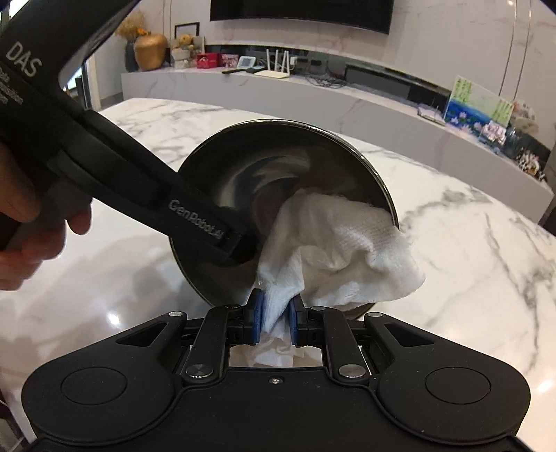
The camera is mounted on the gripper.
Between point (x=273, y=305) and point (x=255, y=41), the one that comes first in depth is point (x=273, y=305).
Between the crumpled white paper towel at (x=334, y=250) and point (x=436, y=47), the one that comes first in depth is the crumpled white paper towel at (x=334, y=250).
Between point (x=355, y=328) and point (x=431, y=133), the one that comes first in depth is point (x=355, y=328).
